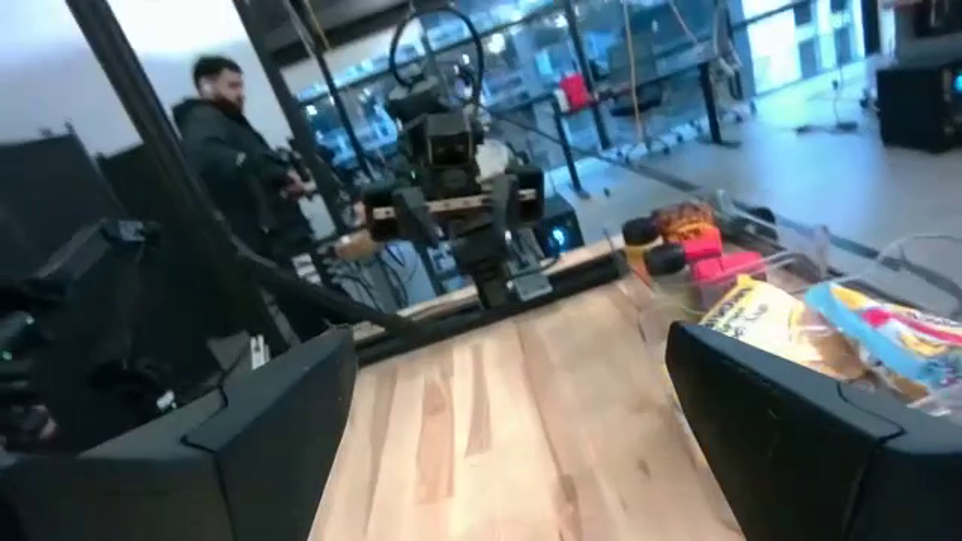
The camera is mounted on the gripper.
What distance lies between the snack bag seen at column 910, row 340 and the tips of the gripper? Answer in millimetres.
321 mm.
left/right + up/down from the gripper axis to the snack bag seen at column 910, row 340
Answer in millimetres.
Right by 257 mm, down by 92 mm.
